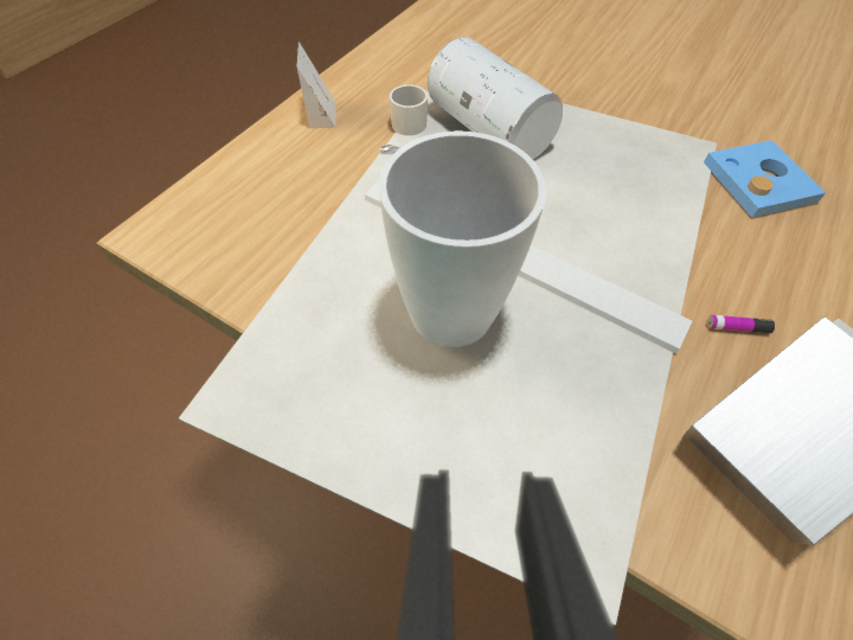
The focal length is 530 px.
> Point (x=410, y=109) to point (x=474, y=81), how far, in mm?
64 mm
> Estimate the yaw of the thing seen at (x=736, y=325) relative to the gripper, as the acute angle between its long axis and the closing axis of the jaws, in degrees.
4 deg
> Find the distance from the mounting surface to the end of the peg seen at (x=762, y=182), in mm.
7 mm
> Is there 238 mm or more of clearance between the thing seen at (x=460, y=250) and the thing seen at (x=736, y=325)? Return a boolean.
False
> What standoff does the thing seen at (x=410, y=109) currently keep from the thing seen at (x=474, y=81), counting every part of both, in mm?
6 mm
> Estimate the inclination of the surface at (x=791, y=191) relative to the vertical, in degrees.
90 deg
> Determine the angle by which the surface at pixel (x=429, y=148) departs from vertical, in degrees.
2 deg
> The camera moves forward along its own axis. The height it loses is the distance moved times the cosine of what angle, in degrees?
34 deg
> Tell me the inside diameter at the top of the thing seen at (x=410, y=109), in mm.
32 mm
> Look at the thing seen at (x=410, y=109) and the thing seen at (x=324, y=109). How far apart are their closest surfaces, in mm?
56 mm
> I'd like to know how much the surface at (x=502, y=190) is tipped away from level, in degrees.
86 deg
